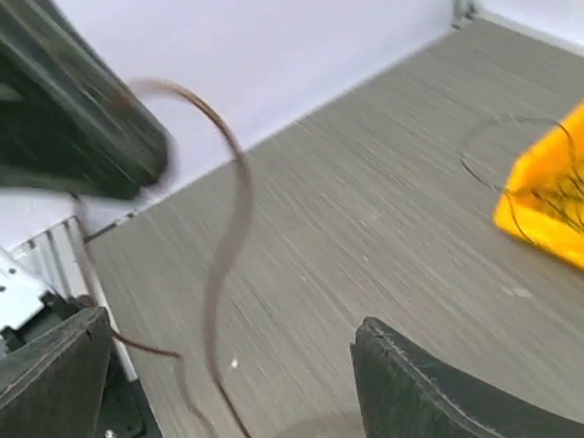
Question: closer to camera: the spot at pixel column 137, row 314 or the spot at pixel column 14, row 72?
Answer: The spot at pixel column 14, row 72

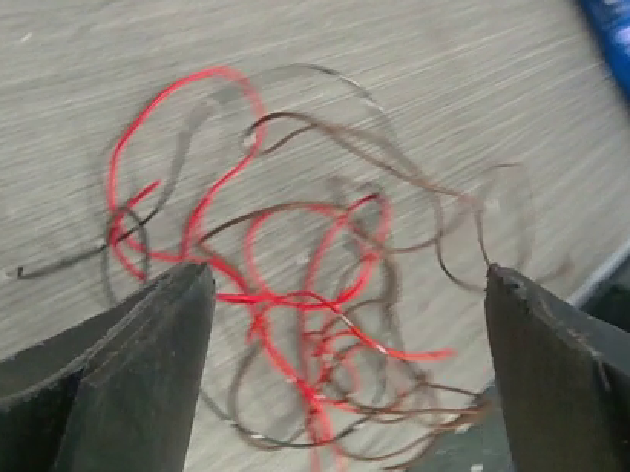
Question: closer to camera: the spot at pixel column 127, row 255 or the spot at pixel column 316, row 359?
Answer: The spot at pixel column 127, row 255

